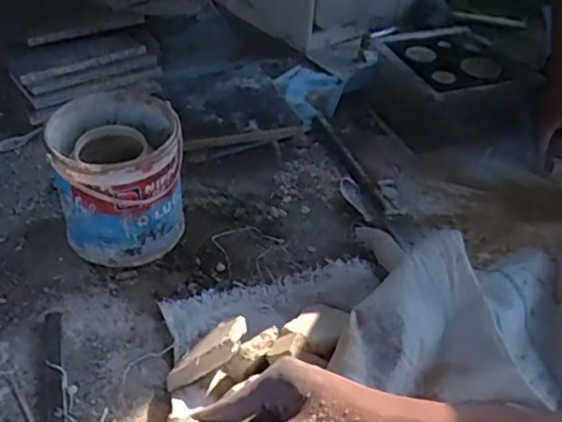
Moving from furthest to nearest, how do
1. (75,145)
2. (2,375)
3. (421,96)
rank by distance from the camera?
1. (421,96)
2. (75,145)
3. (2,375)

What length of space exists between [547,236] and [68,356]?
2.423 feet

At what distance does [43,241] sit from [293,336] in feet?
1.380

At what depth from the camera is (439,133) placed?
108.2 cm

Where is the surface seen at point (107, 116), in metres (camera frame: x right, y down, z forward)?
(-0.256, -0.139, 0.851)

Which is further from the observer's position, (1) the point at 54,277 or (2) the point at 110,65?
(2) the point at 110,65

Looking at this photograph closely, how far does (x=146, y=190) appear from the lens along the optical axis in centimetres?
75.7

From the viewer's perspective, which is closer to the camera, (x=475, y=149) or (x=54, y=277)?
(x=54, y=277)

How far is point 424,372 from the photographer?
69.8cm

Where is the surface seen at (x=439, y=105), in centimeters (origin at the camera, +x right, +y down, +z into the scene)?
(27.8, -18.6, 103.7)

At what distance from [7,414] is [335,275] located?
1.461 feet

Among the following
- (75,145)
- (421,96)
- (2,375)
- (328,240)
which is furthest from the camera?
(421,96)

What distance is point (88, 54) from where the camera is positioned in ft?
3.577

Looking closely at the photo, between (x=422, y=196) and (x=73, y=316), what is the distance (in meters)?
0.587

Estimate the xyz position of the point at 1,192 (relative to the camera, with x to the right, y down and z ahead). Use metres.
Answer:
(-0.459, -0.031, 0.936)

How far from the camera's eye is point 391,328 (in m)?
0.702

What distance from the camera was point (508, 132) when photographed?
107.0cm

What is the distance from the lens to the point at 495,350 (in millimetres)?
732

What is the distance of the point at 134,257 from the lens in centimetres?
82.6

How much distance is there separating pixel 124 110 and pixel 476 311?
55.8 centimetres

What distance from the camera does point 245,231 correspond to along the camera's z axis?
0.907 metres

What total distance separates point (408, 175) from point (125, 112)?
0.499 metres
